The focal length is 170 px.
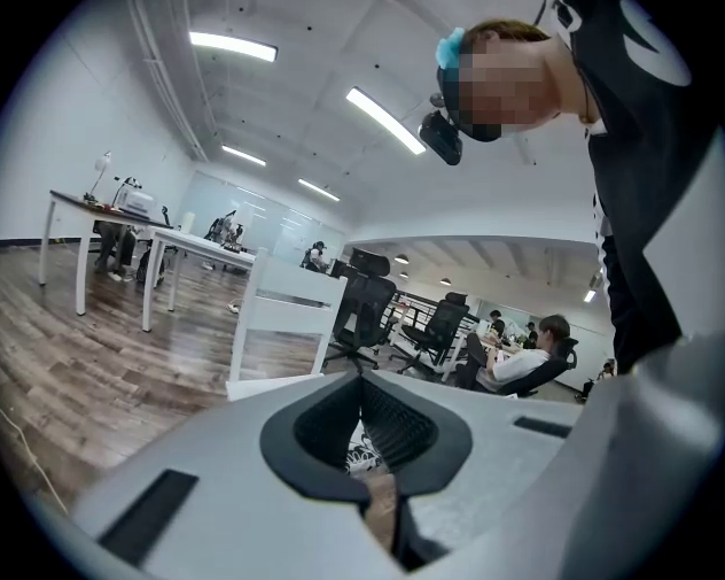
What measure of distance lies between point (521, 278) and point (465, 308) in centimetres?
493.7

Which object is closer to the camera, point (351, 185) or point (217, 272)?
point (217, 272)

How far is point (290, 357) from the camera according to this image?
1.512 metres

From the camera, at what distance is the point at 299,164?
4.452 metres

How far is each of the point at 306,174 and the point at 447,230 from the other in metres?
4.728

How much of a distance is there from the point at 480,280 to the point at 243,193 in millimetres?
8376

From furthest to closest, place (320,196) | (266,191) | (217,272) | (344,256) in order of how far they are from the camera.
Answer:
1. (344,256)
2. (320,196)
3. (266,191)
4. (217,272)

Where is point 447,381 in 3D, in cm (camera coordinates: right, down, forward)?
(121.0, 130.1, 213.9)

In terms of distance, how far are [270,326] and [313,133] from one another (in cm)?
463.5

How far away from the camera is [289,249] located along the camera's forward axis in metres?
5.392

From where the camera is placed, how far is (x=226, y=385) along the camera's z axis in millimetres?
419

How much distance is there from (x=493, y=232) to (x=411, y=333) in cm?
196.1

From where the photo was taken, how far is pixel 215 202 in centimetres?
378.6

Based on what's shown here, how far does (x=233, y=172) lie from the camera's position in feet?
12.409

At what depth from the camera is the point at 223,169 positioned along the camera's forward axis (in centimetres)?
358.3

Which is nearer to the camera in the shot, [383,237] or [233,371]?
[233,371]

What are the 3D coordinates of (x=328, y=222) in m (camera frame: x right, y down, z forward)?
(-1.187, -2.386, 5.786)

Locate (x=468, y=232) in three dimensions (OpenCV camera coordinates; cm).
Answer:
(175.7, -95.2, 253.2)

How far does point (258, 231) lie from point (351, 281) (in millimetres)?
4866

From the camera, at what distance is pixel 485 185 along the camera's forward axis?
233.7 cm

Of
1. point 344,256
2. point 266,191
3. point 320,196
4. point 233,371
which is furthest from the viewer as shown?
point 344,256

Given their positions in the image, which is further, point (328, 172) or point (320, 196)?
point (320, 196)

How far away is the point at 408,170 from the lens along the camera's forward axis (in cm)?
352.4
